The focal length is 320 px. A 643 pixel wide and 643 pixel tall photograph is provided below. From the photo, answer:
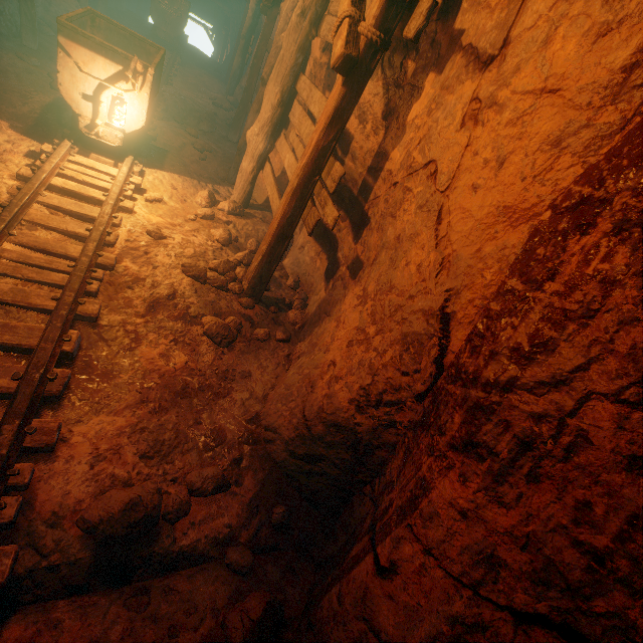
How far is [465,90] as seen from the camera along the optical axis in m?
2.30

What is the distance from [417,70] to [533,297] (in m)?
2.69

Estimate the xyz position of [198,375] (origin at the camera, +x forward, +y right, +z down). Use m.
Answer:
(3.22, -1.23, 0.54)

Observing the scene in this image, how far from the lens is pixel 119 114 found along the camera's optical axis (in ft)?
14.5

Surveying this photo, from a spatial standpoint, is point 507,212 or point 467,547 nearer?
point 467,547

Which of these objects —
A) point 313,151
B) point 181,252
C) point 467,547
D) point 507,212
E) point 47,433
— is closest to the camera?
point 467,547

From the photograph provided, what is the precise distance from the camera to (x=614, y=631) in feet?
3.65

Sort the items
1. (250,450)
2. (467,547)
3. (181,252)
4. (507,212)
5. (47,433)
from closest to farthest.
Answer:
1. (467,547)
2. (507,212)
3. (47,433)
4. (250,450)
5. (181,252)

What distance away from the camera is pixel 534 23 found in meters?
1.79

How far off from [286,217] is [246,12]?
1271 centimetres

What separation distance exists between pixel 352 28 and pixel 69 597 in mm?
4343

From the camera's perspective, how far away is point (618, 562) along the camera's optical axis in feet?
3.68

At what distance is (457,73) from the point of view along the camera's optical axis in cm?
241

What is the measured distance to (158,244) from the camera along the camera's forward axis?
13.4 feet

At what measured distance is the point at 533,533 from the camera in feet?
4.30

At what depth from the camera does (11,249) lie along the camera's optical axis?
3039mm

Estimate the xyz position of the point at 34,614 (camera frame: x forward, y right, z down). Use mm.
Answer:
(1732, -1546, 1578)

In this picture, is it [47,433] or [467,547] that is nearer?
[467,547]

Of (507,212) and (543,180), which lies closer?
(543,180)

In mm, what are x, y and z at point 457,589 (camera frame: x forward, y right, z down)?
(1439, 610, 1199)

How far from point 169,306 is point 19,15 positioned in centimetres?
818

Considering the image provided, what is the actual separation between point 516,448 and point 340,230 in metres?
3.50

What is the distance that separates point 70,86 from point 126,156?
1066 mm
